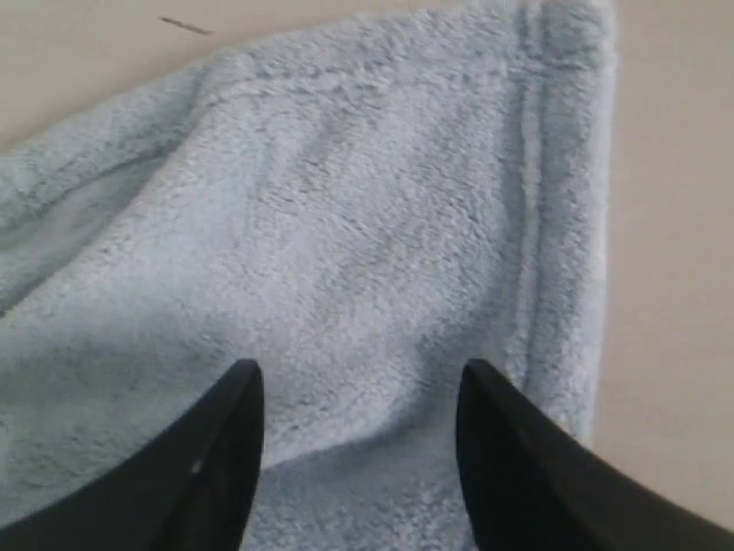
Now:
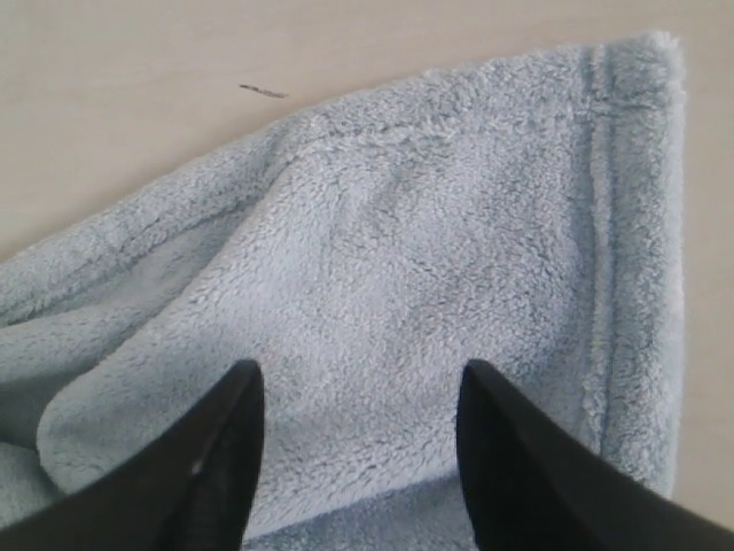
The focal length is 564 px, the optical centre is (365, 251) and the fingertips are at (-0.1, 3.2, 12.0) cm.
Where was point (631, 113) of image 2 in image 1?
[562, 73]
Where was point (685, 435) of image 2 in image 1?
[600, 400]
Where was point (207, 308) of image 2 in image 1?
[120, 258]
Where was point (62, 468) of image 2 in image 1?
out of view
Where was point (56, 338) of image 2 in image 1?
out of view
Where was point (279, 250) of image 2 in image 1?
[201, 200]
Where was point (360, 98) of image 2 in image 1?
[290, 39]
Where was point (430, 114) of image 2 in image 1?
[363, 61]
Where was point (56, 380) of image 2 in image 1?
out of view
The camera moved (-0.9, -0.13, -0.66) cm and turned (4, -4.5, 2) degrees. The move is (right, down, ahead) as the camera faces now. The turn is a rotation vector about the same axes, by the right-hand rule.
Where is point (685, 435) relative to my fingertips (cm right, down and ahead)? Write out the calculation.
In image 1: (600, 400)
Lens distortion: small, but the parallax is too slight for a reliable depth
Depth by eye ~ 15.6 cm
Right of the camera ~ 8.7 cm
Down from the camera ~ 5.0 cm
From the fingertips = (right, down, depth) - fingertips = (8.7, 5.0, 15.6) - (-0.1, 3.2, 12.0) = (8.8, 1.8, 3.6) cm
If I closed now, would that point be between the fingertips? no
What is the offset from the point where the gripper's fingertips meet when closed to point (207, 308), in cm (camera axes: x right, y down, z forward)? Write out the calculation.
In image 1: (120, 258)
Lens distortion: small
With the camera's turn undone = (120, 258) rotated by (-4, 4.5, -2) degrees = (171, 304)
Parallax in x = 171 - 207 = -36 px
Pixels from centre = 171 - 365 = -194 px
Depth = (focal length * move right - pixels from centre * move ahead) / parallax = (564 * (-0.9) - (-194) * (-0.66)) / (-36) = (-507.6 - 128.04) / (-36) = -635.64 / (-36) = 17.7 cm
Right of the camera = (x - centre x) * depth / focal length = (207 - 365) * 17.7 / 564 = -5.0 cm
Down from the camera = (y - centre y) * depth / focal length = (308 - 251) * 17.7 / 564 = 1.8 cm
From the fingertips = (right, down, depth) - fingertips = (-5.0, 1.8, 17.7) - (-0.1, 3.2, 12.0) = (-4.9, -1.4, 5.7) cm
If I closed now, would that point be between the fingertips? no
